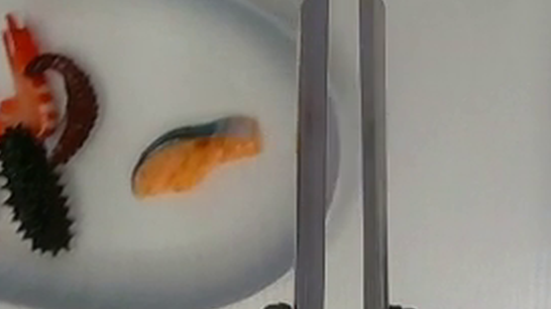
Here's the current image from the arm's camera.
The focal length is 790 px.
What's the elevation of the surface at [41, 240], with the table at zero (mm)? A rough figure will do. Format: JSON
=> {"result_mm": 26}
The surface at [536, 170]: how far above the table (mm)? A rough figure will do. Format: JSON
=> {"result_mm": 0}
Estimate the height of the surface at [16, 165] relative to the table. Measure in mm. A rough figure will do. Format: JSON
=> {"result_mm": 32}
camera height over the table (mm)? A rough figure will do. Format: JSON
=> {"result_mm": 440}
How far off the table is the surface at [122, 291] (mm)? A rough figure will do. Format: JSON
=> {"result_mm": 19}
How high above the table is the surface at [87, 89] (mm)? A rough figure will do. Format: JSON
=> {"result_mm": 15}
